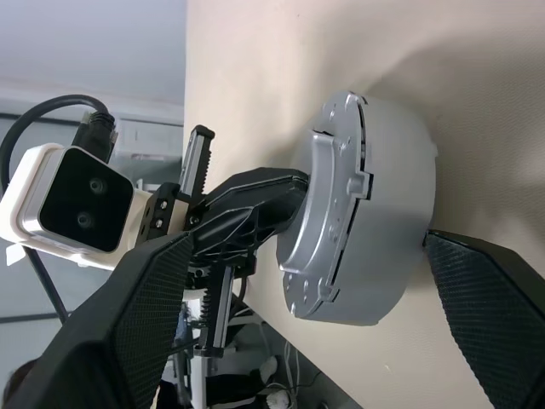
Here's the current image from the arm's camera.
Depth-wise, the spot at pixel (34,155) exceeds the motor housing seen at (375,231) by 4.6 cm.
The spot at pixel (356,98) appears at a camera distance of 10.0 cm.
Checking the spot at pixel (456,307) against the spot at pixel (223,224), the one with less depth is the spot at pixel (456,307).
